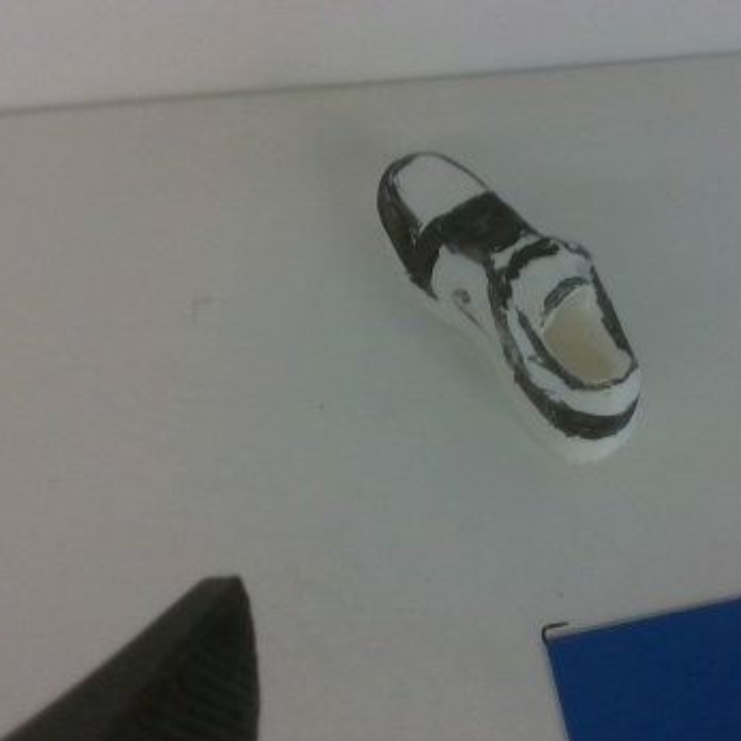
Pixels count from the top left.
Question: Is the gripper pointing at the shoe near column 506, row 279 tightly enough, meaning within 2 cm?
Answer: No.

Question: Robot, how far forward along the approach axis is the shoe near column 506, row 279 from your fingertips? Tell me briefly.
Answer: 28.1 cm or so.

